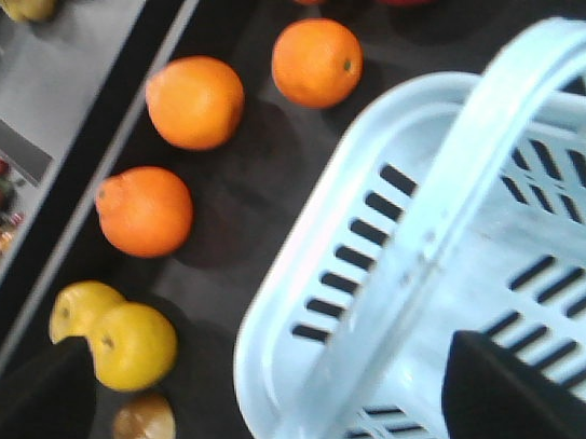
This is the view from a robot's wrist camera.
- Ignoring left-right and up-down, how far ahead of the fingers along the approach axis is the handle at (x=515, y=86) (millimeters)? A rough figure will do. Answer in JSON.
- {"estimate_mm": 19}
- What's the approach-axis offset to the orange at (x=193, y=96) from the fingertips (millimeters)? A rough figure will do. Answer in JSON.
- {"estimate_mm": 407}
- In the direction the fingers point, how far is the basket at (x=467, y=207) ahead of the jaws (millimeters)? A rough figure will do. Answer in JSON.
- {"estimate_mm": 14}
